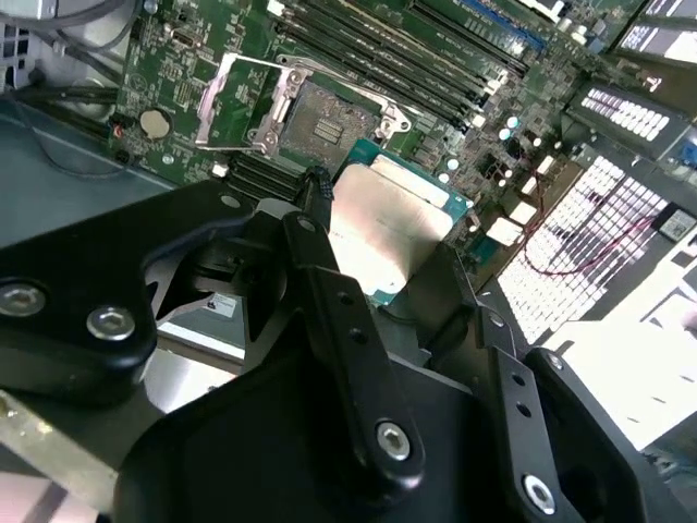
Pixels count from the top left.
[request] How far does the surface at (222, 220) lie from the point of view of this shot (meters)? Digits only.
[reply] 0.101
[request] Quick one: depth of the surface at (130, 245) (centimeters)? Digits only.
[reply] 8.1
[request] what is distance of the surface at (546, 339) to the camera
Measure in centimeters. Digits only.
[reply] 24.5
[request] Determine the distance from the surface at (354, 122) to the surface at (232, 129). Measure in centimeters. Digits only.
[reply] 8.9
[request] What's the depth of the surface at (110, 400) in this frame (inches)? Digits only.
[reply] 2.5
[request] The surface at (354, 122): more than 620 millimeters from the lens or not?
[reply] Nope
